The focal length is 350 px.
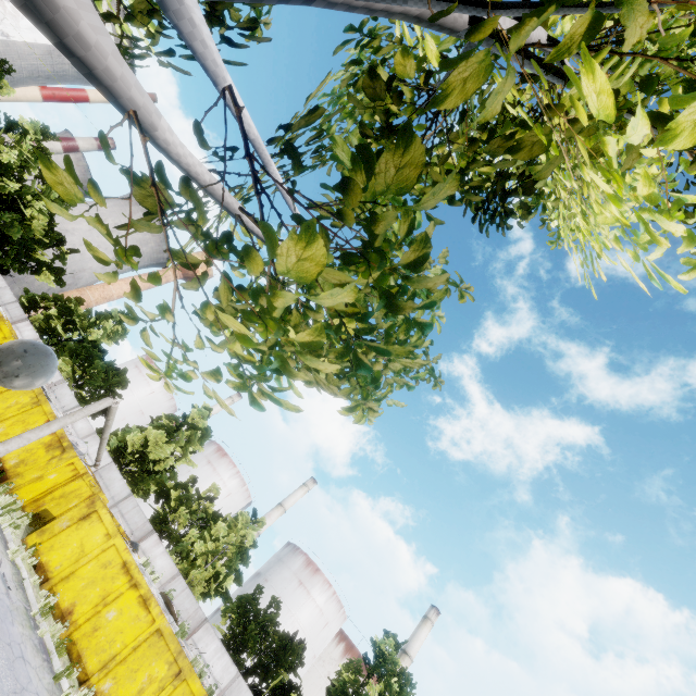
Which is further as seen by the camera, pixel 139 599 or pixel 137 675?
pixel 139 599

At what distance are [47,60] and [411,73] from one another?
106644 millimetres

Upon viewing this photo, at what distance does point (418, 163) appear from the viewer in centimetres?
155

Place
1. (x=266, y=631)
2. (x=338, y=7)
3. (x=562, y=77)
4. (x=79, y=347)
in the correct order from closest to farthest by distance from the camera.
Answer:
(x=338, y=7)
(x=562, y=77)
(x=266, y=631)
(x=79, y=347)

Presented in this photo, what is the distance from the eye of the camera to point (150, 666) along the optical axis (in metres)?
11.5

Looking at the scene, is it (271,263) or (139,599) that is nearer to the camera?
(271,263)

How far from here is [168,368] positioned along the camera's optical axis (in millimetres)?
2498

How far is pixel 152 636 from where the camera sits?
1200 centimetres

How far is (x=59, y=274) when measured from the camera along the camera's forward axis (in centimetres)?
3631

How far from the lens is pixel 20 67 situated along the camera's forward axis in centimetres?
6862

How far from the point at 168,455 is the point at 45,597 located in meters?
13.6

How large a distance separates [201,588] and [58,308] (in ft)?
90.7

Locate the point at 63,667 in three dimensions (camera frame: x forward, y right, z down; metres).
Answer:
(10.67, -8.72, 9.79)

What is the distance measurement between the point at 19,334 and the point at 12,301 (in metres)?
4.57

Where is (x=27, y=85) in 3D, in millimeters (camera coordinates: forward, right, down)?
(74250, -68333, -56036)

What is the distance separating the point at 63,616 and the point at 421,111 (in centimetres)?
1781

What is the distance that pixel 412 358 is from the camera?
3.55 m

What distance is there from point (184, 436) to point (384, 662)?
65.1ft

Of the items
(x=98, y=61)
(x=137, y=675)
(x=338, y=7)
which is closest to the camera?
(x=98, y=61)

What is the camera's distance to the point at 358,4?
1721 millimetres

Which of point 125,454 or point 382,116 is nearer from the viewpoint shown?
point 382,116

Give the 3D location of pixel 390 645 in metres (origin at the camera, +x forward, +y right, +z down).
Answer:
(21.25, 2.62, 18.16)

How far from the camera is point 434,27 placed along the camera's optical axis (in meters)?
2.11
